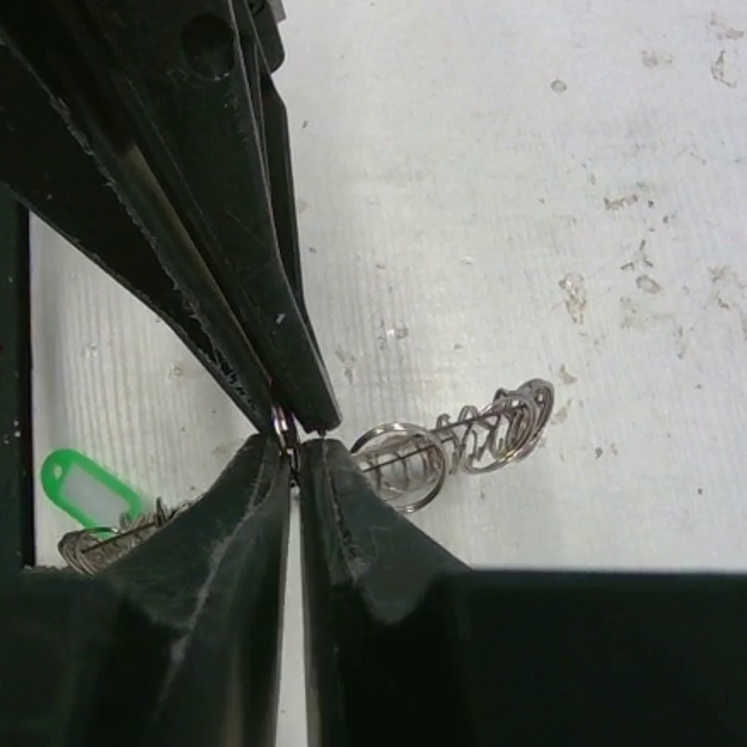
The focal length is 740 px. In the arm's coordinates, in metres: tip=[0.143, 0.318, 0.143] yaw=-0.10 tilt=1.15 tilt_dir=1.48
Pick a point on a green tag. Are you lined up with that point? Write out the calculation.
Green tag: at (84, 486)
Going straight down, the gripper lands at: (291, 456)
Error right in the picture ≈ -0.084 m
Error up in the picture ≈ 0.010 m, ignoring height (the point only appears below the landing spot because of the viewpoint)
Picture right, in the arm's axes = (cos(yaw), sin(yaw)) = (cos(-0.10), sin(-0.10)) = (0.995, -0.100)
Picture up, in the arm's axes = (-sin(yaw), cos(yaw)) = (0.100, 0.995)
Move = error right × picture right + error up × picture up = -0.084 × (0.995, -0.100) + 0.010 × (0.100, 0.995) = (-0.083, 0.018) m
Goal = tip + move = (0.143, 0.318) + (-0.083, 0.018) = (0.060, 0.336) m
Distance to move = √((-0.083)² + 0.018²) = 0.085 m
Lined up (within 0.02 m)? 0.085 ≥ 0.02, so no
